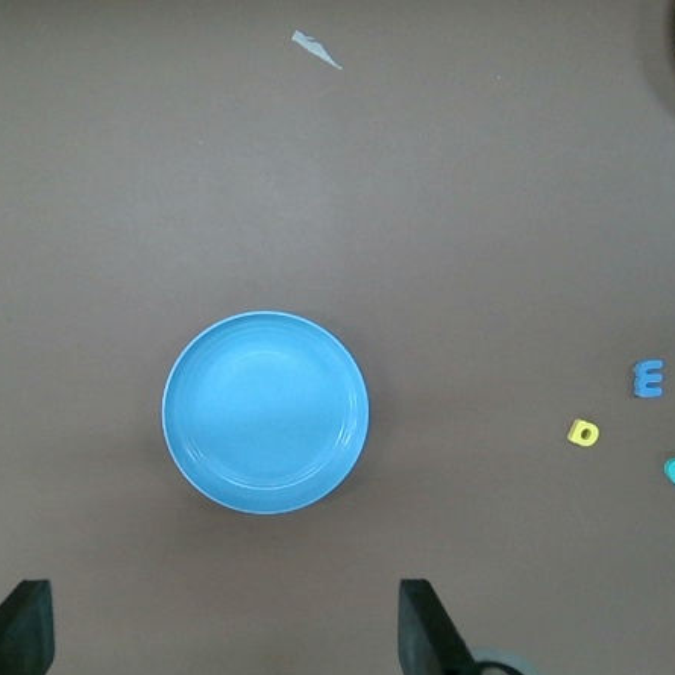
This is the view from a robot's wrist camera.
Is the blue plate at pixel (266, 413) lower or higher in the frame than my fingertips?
Higher

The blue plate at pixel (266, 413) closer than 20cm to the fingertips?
No

